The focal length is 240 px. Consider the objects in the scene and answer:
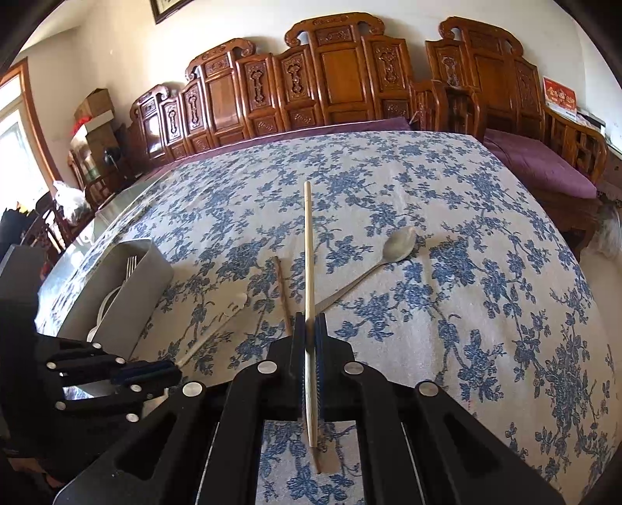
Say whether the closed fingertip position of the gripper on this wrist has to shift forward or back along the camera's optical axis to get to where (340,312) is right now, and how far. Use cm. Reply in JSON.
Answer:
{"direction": "forward", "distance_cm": 6.7}

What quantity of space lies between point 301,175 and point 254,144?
866 mm

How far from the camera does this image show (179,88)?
113.9cm

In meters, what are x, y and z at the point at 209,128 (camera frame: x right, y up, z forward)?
(-0.634, 0.843, 1.248)

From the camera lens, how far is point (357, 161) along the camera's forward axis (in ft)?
1.334

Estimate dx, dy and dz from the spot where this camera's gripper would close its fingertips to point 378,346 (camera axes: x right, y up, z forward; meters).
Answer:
(0.051, -0.027, 0.038)

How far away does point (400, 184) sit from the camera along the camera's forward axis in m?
0.322

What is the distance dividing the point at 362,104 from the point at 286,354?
4.077 feet

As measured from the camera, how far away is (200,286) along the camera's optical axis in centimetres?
25.2

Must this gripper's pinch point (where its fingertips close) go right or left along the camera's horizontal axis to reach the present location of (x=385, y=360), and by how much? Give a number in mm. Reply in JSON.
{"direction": "right", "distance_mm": 54}

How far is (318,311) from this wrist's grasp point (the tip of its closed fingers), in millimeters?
72

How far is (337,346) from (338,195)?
26.6 cm

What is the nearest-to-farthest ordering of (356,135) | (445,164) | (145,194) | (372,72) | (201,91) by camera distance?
(445,164), (356,135), (145,194), (372,72), (201,91)

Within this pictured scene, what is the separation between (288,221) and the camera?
1.005 feet

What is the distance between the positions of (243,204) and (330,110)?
0.981 metres

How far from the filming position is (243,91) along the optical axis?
1.076 m

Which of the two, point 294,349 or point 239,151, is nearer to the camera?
point 294,349

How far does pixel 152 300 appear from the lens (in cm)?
24.0

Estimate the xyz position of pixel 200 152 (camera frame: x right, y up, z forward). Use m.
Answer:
(-0.718, 0.724, 1.344)

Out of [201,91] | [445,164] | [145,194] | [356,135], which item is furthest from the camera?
[201,91]

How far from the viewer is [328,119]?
1.073 meters

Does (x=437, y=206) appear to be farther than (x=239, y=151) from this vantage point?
No

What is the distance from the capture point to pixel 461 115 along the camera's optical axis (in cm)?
58.0

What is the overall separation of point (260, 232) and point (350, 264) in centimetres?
13.0

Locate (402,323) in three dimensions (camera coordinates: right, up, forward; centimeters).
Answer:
(7.4, -4.8, 17.6)

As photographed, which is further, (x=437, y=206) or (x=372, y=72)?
(x=372, y=72)

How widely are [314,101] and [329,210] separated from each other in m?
1.054
